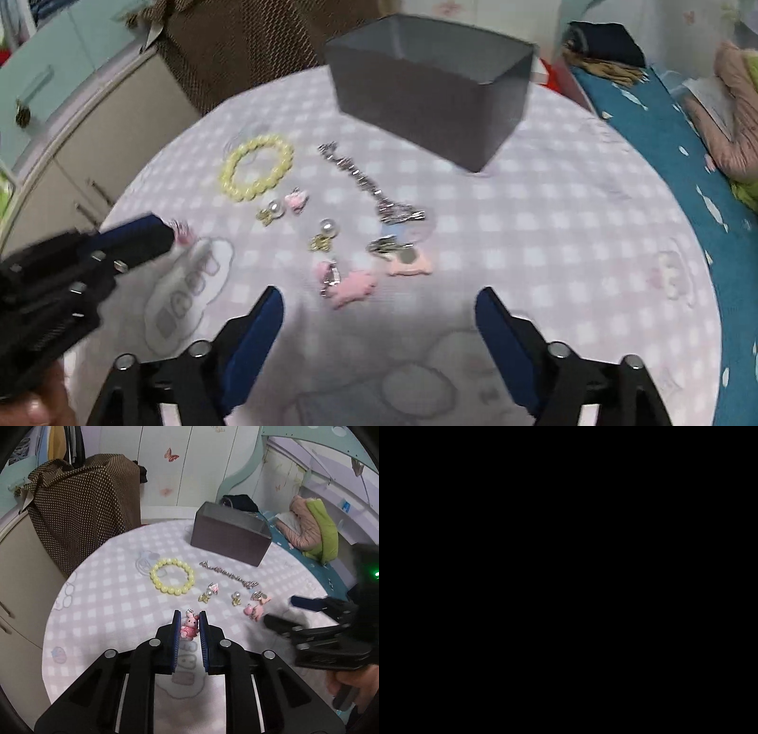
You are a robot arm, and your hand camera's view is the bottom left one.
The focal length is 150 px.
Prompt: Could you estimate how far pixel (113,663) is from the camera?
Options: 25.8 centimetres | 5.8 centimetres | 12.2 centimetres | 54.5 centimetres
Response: 5.8 centimetres

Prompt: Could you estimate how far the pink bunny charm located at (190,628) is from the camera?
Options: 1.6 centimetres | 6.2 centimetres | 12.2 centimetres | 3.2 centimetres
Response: 12.2 centimetres

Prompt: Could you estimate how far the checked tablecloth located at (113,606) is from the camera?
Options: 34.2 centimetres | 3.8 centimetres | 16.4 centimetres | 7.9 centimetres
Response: 16.4 centimetres

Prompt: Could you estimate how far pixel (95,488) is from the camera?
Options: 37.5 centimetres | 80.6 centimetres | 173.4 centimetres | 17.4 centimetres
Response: 37.5 centimetres

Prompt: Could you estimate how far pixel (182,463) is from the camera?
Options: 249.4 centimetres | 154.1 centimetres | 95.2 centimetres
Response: 95.2 centimetres

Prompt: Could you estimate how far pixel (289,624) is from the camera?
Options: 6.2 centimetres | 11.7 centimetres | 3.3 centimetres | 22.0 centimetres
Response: 11.7 centimetres

